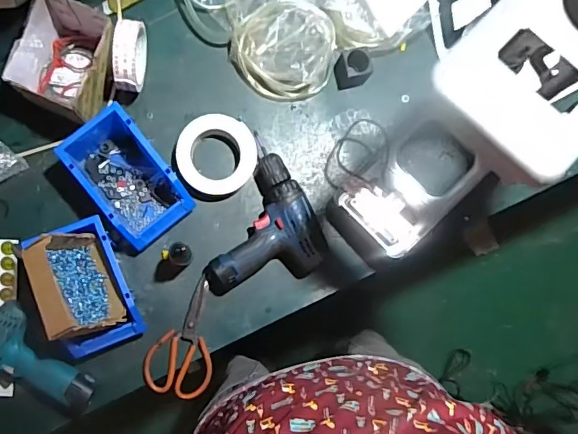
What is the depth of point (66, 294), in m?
0.63
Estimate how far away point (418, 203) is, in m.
0.72
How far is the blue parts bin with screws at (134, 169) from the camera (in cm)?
70.7
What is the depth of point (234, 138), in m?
0.73
